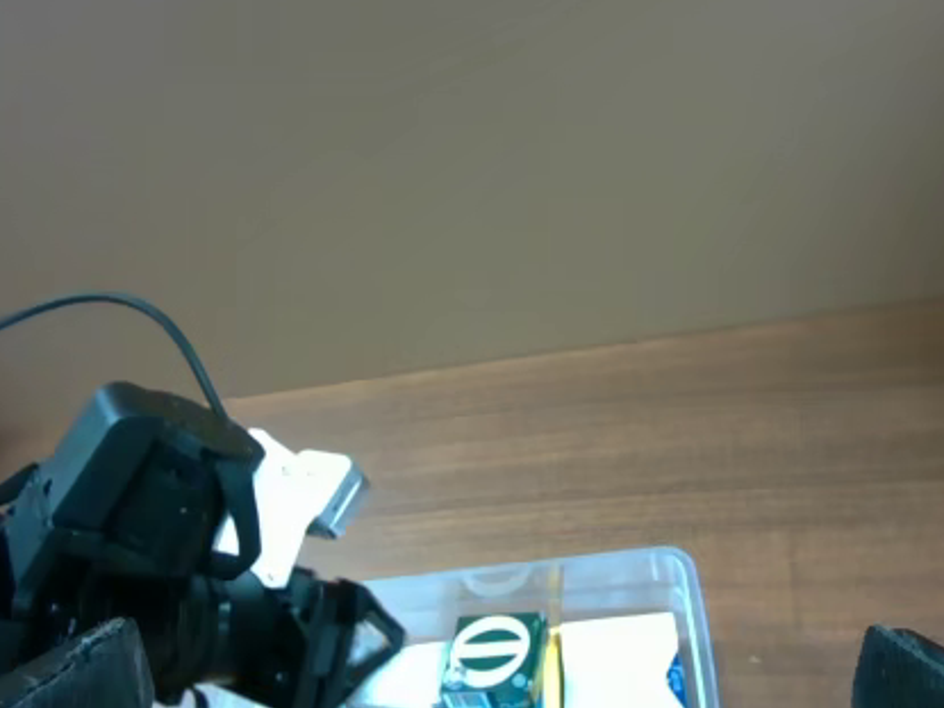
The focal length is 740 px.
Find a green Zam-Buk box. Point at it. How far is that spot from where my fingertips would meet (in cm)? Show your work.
Where the fingertips would meet: at (519, 657), depth ≈ 9.5 cm
Green Zam-Buk box: at (494, 654), depth ≈ 49.4 cm
Ahead = object depth − fingertip depth = 49.4 − 9.5 = 39.9 cm
Right of the fingertips ≈ -1.7 cm
Down from the fingertips ≈ 14.5 cm
Distance = √(ahead² + right² + down²) = √(39.9² + (-1.7)² + 14.5²) = 42.5 cm
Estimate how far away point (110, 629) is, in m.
0.09
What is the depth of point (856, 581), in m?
0.54
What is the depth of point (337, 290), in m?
0.83
